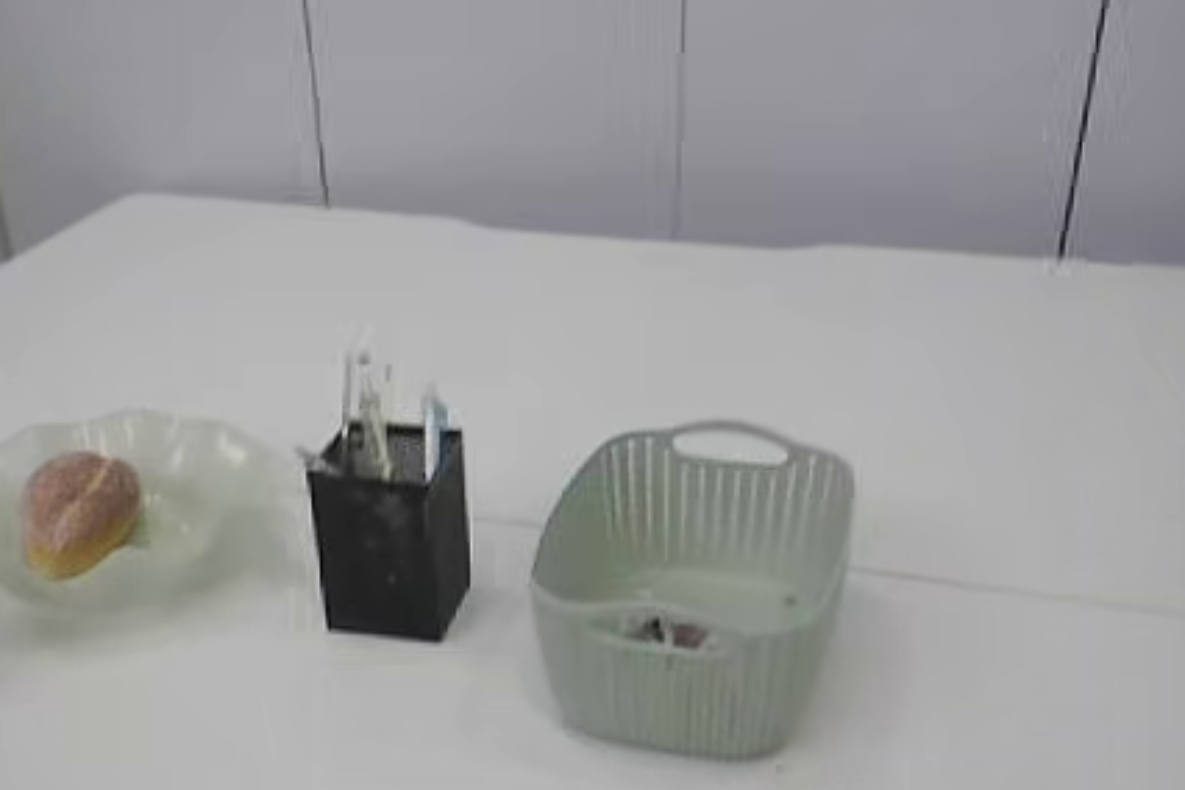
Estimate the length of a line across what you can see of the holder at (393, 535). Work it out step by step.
True span ≈ 9.1 cm
Edges: (319, 540), (469, 530)
Span in the image = √((469 - 319)² + (540 - 530)²) = 150 px
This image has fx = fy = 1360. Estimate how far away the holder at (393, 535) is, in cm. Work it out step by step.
Depth = focal length × true span / span in the image = 1360 × 9.1 / 150 = 82.5 cm
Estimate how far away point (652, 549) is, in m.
0.844
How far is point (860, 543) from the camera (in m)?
0.875
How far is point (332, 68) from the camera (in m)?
1.495
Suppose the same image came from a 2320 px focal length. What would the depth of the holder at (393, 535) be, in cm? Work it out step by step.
Depth = focal length × true span / span in the image = 2320 × 9.1 / 150 = 140.7 cm
